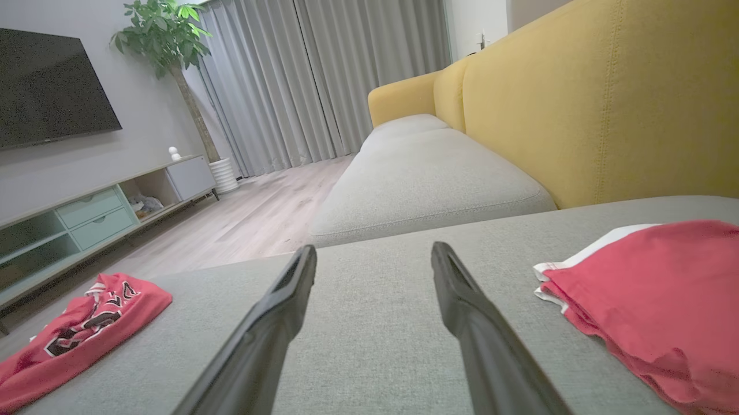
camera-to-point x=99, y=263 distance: 199 cm
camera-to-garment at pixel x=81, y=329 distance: 34 cm
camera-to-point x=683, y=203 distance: 36 cm
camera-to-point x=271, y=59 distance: 331 cm
